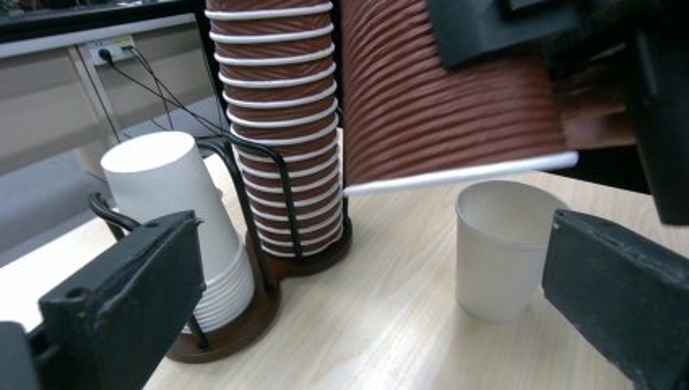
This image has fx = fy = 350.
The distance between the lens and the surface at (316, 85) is 24.6cm.
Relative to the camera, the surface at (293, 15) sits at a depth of 21.5cm.
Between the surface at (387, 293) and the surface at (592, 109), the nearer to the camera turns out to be the surface at (592, 109).
